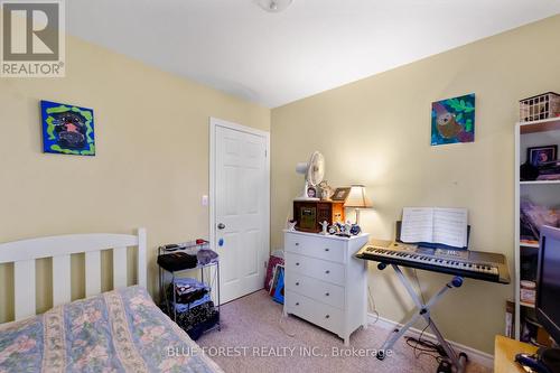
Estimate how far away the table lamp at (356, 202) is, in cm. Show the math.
Endpoints: (358, 184), (358, 224)
Physical size ≈ 38.5 cm
Size in pixels = 224 - 184 = 40 px
Focal length ≈ 250 px
Distance = focal length · physical size / size in pixels = 250 · 38.5 / 40 = 240.6 cm
